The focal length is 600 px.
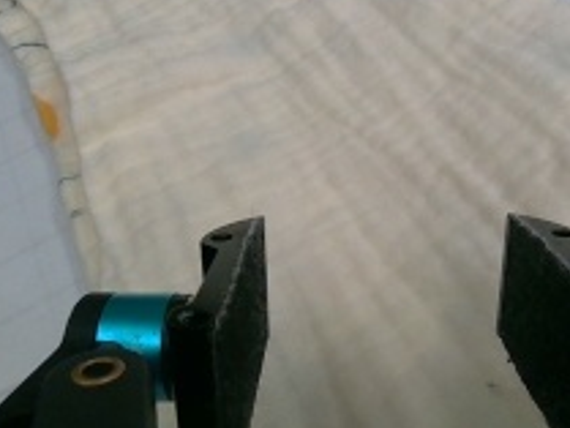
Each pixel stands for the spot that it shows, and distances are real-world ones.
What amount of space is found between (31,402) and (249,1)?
0.176m

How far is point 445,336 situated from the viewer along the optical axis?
0.409 ft

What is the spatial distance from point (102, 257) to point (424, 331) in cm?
8.7

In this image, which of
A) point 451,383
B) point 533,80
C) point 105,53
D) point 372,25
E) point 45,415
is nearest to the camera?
point 45,415

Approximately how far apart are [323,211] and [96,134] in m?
0.082

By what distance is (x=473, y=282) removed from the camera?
0.131 meters

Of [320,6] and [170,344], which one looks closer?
[170,344]

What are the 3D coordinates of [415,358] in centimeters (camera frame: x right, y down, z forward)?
(2.8, 3.1, 12.3)

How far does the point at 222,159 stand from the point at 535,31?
10.0 centimetres

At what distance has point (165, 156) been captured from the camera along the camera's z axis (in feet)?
0.583

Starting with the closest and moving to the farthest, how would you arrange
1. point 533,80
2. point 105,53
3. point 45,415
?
point 45,415, point 533,80, point 105,53

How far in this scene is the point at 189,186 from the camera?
0.168 m

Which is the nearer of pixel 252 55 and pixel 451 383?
pixel 451 383

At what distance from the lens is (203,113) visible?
0.186 metres

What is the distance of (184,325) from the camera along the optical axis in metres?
0.073

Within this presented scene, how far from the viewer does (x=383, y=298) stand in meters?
0.133

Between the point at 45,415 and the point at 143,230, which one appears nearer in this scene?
the point at 45,415

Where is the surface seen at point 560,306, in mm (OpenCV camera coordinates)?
(37, 12, 76)

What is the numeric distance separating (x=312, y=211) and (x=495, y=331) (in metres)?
0.055

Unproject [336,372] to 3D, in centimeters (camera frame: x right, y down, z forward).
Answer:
(1.1, 3.4, 12.6)

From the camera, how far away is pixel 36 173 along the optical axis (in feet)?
0.614

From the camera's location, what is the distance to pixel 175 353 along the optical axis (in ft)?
0.241
